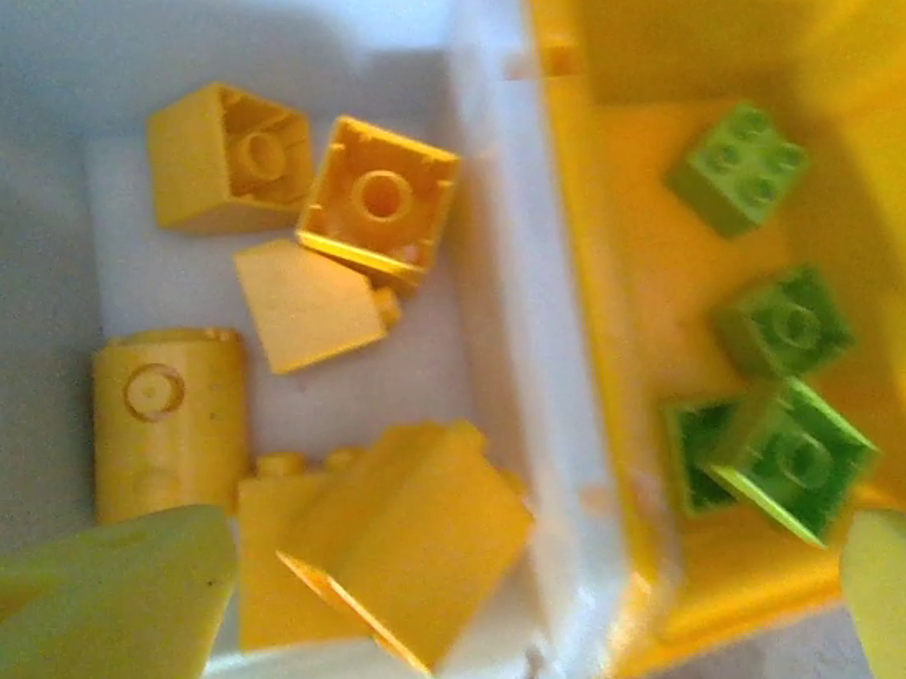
Question: To be placed on the white bin at (502, 357), does the yellow bin at (576, 242) have to go down or up in the frame?
Answer: Down.

Question: Is a 0.1 m forward movement of the gripper going to overshoot the white bin at (502, 357) with the fingertips?
Answer: Yes.

